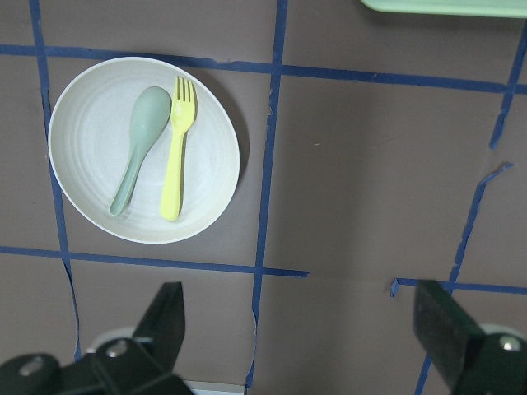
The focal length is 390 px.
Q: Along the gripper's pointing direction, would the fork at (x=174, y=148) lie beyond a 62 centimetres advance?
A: No
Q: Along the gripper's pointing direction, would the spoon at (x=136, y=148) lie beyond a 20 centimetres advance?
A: Yes
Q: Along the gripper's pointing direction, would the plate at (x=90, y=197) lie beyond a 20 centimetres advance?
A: Yes
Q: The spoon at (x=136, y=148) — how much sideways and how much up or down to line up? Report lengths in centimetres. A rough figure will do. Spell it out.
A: Left by sixteen centimetres, up by four centimetres
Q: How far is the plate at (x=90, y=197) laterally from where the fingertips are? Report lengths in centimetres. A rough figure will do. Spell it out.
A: Left by twenty-two centimetres
